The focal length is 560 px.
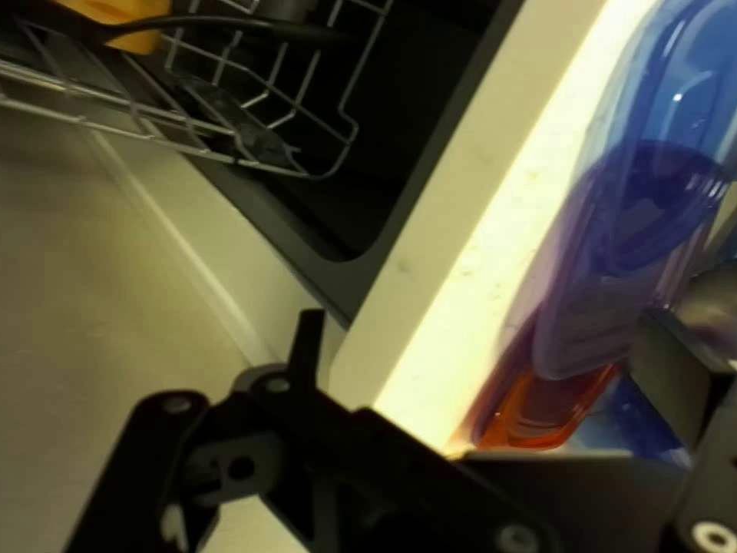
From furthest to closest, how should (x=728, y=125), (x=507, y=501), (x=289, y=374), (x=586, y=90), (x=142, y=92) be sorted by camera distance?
(x=142, y=92), (x=728, y=125), (x=586, y=90), (x=289, y=374), (x=507, y=501)

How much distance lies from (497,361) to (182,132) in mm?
272

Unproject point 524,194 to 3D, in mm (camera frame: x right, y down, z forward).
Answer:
(76, -40, 271)

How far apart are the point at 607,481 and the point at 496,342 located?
246 millimetres

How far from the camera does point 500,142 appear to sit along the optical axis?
0.850 feet

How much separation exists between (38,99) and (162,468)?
13.46 inches

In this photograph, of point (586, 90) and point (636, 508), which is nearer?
point (636, 508)

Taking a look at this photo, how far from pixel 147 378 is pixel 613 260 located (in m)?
0.304

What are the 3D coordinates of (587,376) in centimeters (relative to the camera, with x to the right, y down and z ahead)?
(15.3, 7.0, 38.9)

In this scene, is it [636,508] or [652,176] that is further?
[652,176]

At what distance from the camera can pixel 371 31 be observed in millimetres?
465

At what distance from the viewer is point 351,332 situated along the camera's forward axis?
0.316m

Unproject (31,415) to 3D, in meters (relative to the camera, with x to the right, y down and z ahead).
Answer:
(-0.182, 0.075, 0.308)

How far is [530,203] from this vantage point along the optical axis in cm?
27.8

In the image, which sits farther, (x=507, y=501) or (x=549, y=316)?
(x=549, y=316)

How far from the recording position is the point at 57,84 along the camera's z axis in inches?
13.50

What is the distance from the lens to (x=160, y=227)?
1.746 ft

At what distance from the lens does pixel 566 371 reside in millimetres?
366

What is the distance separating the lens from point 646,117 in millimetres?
281

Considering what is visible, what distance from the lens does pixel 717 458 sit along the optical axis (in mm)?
86

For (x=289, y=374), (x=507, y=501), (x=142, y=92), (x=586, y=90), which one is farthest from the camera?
(x=142, y=92)

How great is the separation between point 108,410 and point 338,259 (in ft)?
0.572

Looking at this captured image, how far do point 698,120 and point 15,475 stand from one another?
1.372ft
